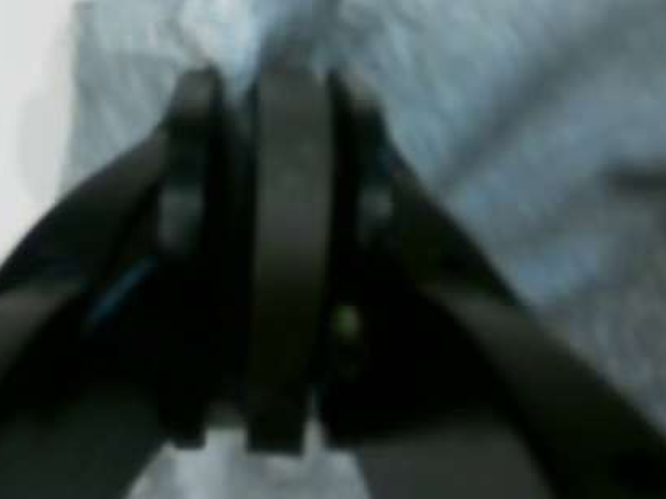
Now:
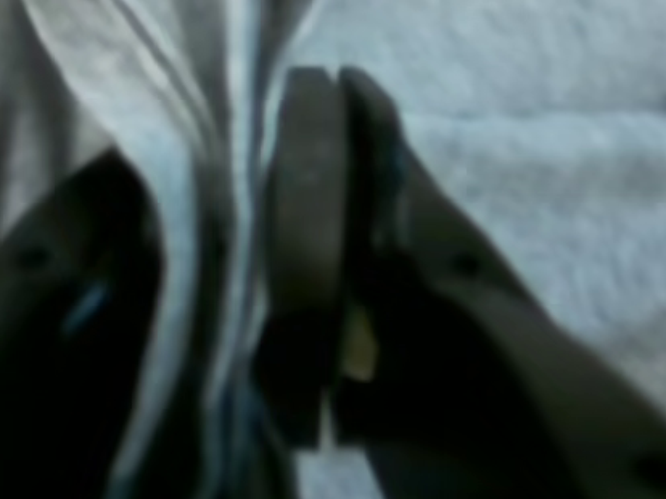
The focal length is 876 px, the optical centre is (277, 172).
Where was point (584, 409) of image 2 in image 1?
on the gripper
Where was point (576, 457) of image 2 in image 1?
on the gripper
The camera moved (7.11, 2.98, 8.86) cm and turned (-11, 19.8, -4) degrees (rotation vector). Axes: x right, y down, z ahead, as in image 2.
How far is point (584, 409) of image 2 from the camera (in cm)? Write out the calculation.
Same point in image 1: it moves with the camera, so can't triangulate
Estimated depth ≈ 6.8 cm
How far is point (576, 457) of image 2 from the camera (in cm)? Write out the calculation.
Same point in image 1: it moves with the camera, so can't triangulate
Estimated depth ≈ 6.3 cm
